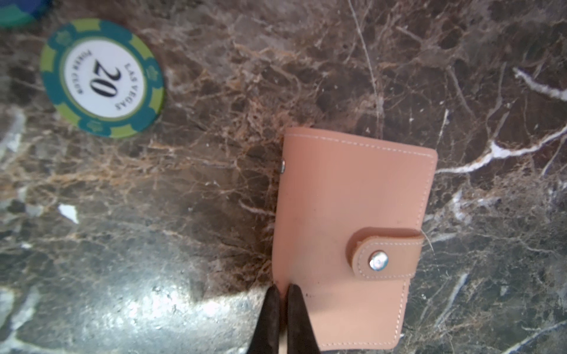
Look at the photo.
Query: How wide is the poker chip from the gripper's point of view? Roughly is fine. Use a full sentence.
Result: The poker chip is approximately 0.04 meters in width.
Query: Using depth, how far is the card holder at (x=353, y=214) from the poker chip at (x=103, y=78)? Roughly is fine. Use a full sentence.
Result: The 3D distance between the card holder and the poker chip comes to 0.11 meters.
